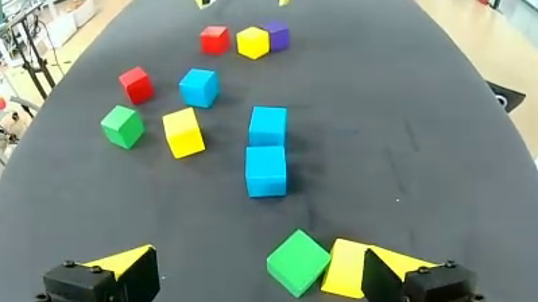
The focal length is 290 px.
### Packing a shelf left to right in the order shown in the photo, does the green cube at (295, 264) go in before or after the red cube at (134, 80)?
After.

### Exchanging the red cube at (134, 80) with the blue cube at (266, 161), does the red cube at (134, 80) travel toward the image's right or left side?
Right.

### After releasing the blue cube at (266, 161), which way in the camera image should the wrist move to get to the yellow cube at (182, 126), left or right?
Left.

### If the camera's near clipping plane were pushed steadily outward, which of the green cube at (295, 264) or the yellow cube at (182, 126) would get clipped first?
The green cube.

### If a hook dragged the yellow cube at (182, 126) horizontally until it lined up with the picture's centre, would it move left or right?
Right.

